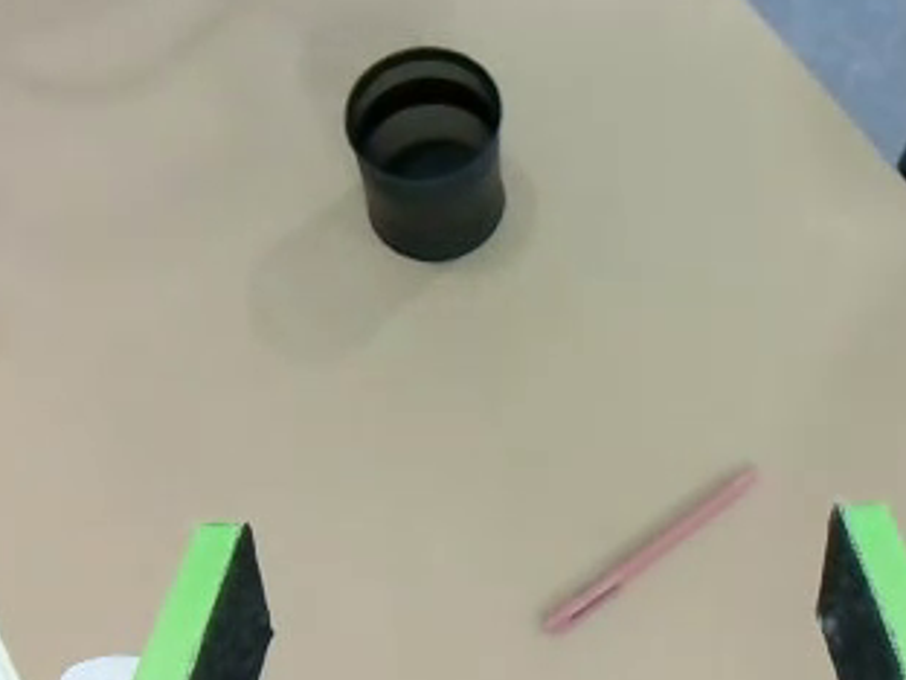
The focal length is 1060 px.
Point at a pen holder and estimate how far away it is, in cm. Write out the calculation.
Location: (425, 106)
Edge pixels: (421, 47), (428, 259)
Size in the image = √((428 - 421)² + (259 - 47)²) = 212 px
True size ≈ 12.0 cm
Depth = focal length · true size / size in the image = 1060 · 12.0 / 212 = 60.0 cm
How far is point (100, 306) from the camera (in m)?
0.596
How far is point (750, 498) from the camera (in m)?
0.551
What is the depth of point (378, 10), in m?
0.684
